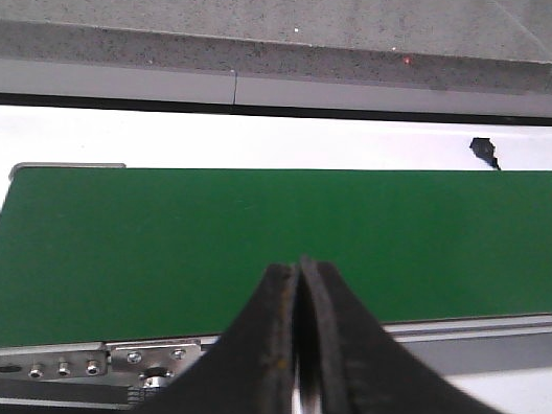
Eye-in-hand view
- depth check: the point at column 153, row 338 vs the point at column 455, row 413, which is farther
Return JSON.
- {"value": "point at column 153, row 338"}
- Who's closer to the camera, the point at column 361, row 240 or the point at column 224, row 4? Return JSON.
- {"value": "point at column 361, row 240"}
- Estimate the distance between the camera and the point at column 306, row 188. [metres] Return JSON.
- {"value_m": 0.410}
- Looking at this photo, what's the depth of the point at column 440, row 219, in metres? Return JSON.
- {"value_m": 0.403}
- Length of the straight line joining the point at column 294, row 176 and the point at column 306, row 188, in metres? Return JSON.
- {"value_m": 0.017}
